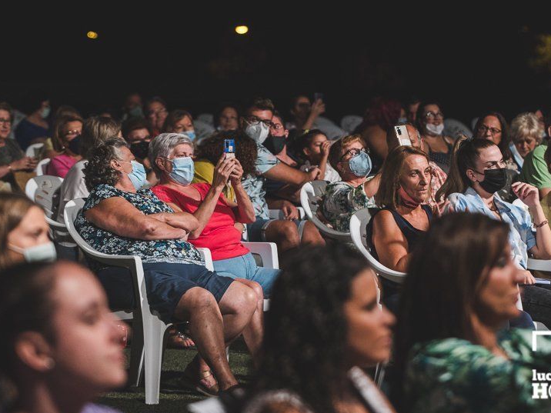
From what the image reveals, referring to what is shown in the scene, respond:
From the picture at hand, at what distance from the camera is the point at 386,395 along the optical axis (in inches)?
165

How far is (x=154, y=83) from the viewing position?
2504 cm

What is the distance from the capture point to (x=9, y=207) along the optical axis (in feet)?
14.7

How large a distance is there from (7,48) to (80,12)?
1653mm

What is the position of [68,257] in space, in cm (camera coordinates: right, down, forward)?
(-123, 30, 955)

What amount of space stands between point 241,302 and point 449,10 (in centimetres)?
1936

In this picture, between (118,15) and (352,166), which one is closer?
(352,166)

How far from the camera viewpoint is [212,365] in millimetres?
7511

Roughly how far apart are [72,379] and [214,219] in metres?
5.60

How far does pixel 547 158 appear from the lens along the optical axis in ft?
31.3

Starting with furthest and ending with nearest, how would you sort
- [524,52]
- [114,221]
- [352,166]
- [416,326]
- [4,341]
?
[524,52]
[352,166]
[114,221]
[416,326]
[4,341]

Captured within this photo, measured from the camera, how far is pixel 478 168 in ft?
28.1

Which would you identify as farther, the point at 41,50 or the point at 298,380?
the point at 41,50

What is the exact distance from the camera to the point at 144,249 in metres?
7.91

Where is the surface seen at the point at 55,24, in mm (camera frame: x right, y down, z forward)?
(-3755, -3117, 27434)

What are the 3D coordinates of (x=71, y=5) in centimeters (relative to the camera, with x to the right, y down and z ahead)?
(-350, -344, 2751)

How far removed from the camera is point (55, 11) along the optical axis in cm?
2733

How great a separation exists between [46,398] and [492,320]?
4.22ft

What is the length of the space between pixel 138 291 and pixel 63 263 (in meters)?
4.38

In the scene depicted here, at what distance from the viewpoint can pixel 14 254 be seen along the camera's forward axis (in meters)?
4.40

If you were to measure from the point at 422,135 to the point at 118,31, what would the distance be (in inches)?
594

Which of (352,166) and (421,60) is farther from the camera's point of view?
(421,60)

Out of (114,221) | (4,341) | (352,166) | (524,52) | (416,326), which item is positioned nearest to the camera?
(4,341)
